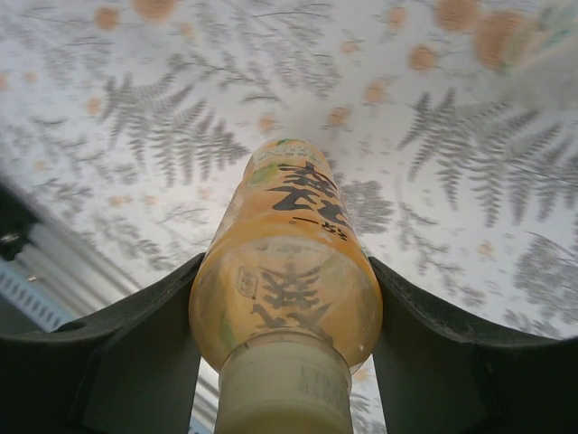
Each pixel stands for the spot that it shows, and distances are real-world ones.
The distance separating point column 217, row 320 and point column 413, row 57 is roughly 26 centimeters.
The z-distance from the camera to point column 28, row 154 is 38 centimeters.
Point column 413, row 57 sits 28 centimeters from the camera.
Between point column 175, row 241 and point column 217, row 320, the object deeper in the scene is point column 175, row 241.
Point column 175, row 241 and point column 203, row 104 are 14 centimeters apart.
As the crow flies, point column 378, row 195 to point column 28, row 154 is 37 centimeters.
